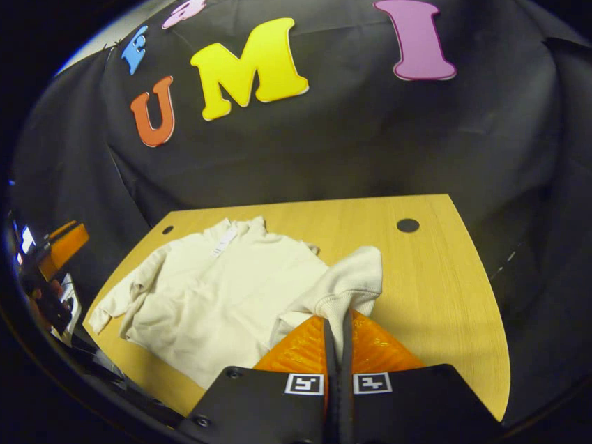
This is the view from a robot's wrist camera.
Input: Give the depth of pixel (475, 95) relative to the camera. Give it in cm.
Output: Approximately 33.7 cm.
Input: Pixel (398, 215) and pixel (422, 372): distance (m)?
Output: Roughly 0.551 m in a straight line.
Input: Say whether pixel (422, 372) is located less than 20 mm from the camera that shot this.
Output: No
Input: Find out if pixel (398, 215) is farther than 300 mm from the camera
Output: Yes
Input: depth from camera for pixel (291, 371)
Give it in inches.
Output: Somewhere near 3.1 in.
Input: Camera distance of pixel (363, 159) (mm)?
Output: Depth: 577 mm.
